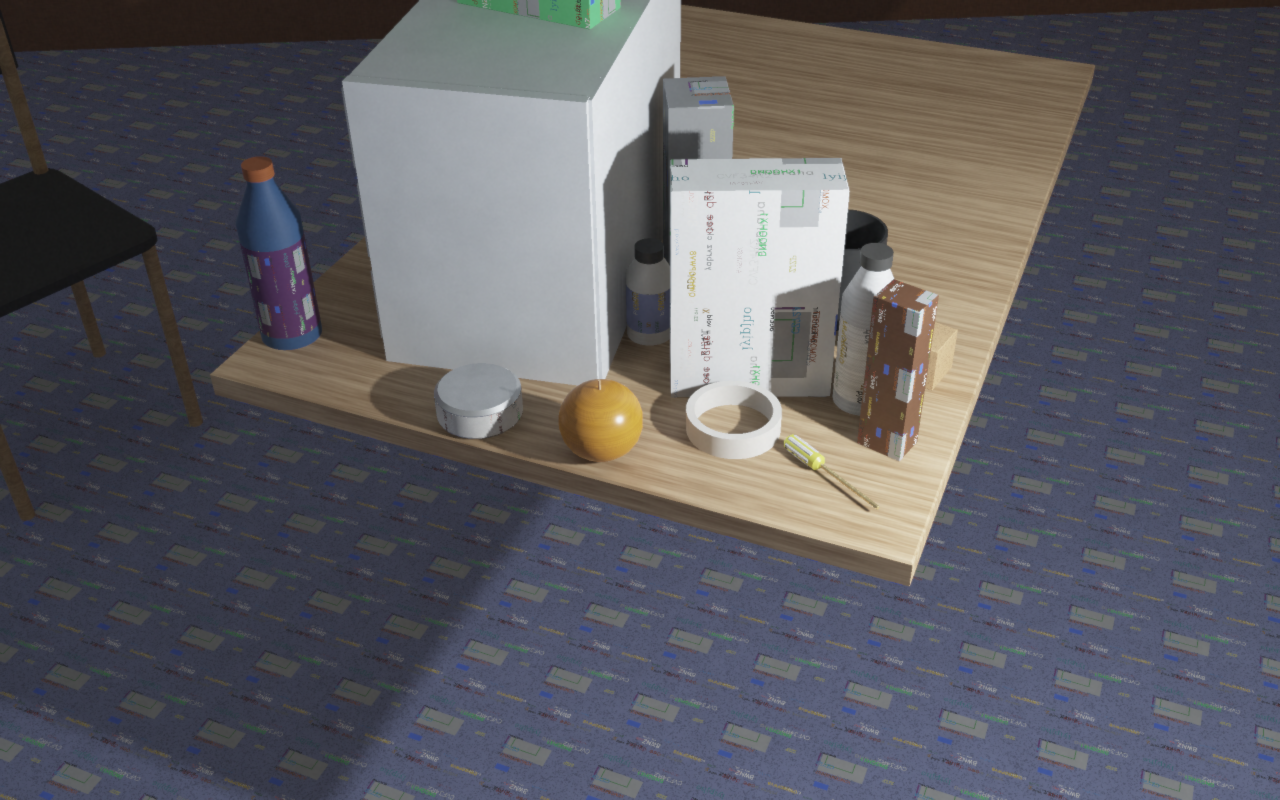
### Depth estimate for the screwdriver at pixel 818,462, please. [m] Answer in a sentence.
The distance between the lens and the screwdriver at pixel 818,462 is 1.24 m.

### Measured from the camera, is the box at pixel 755,272 farther than the spot at pixel 870,130?
No.

### Which sits in front relative to the camera, the spot at pixel 247,309 or the bottle at pixel 276,260? Answer in a sentence.
Between the spot at pixel 247,309 and the bottle at pixel 276,260, the lens is nearest to the bottle at pixel 276,260.

